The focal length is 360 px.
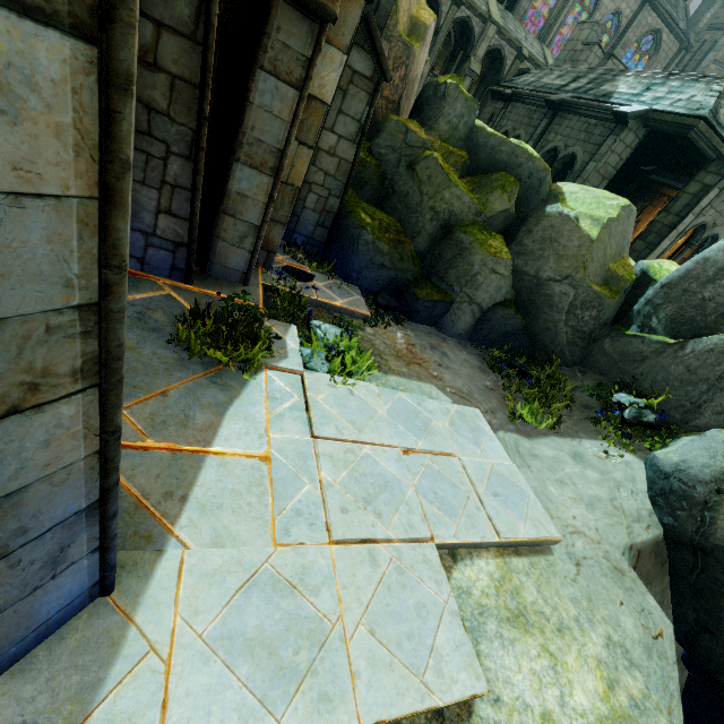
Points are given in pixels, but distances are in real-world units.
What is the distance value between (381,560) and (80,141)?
3422mm

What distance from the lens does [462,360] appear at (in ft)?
26.2

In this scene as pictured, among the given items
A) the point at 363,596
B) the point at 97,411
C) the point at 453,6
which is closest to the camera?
the point at 97,411

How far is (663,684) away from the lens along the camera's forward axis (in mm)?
4180

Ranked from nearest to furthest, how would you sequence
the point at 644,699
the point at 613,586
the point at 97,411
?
the point at 97,411
the point at 644,699
the point at 613,586

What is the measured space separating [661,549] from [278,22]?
8726 millimetres

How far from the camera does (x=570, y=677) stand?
11.3 ft

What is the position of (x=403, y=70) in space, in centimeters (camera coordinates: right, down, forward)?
(104, -734, 912)

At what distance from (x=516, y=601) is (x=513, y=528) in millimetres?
781

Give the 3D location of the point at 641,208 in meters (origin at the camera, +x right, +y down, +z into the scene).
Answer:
(17.66, -9.67, 22.83)

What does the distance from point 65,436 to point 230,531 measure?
1791mm

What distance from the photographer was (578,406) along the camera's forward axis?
288 inches

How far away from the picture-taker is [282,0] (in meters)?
4.11

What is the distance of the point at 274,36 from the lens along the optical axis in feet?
14.0

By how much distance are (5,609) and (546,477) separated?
20.3ft

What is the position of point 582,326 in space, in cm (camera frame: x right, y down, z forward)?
(500, -81, 822)

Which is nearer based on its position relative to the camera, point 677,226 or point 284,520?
point 284,520

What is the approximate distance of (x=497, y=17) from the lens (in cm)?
2405

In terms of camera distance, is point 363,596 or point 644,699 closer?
point 363,596

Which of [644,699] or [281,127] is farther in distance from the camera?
[281,127]

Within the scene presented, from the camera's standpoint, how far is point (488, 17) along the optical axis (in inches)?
944

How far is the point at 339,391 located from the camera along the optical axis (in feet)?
15.6

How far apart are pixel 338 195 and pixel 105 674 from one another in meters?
7.97
